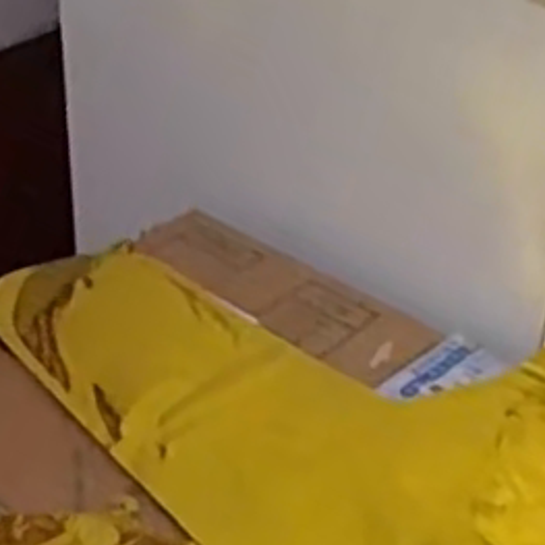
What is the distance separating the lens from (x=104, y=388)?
725 millimetres

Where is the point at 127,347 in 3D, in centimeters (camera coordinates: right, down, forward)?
(-8.7, 4.5, 76.3)

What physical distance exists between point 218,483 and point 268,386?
92 mm

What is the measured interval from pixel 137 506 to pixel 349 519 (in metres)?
0.108

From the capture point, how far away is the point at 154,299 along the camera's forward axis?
809 mm

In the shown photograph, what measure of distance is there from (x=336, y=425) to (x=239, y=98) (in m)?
0.359

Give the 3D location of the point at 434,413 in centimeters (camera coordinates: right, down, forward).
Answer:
(9.2, 8.0, 73.0)

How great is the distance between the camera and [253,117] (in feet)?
3.218

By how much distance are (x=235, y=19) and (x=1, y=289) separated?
279 mm

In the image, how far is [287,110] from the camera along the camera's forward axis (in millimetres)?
962

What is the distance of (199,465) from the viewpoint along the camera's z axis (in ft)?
2.216

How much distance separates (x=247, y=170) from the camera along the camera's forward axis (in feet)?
3.267

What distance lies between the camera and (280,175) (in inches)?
38.29

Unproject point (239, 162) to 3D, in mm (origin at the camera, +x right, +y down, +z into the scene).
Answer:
(-26, -86, 1009)

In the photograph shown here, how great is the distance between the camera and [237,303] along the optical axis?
2.652 feet

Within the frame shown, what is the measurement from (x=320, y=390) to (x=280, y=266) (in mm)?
130

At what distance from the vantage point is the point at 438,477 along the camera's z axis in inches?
26.91
